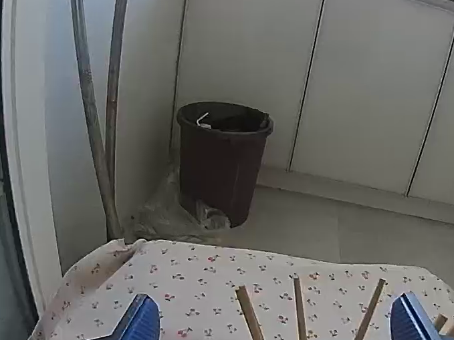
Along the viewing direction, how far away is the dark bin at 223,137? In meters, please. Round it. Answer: 0.98 meters
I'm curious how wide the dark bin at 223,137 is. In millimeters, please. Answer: 213 millimeters
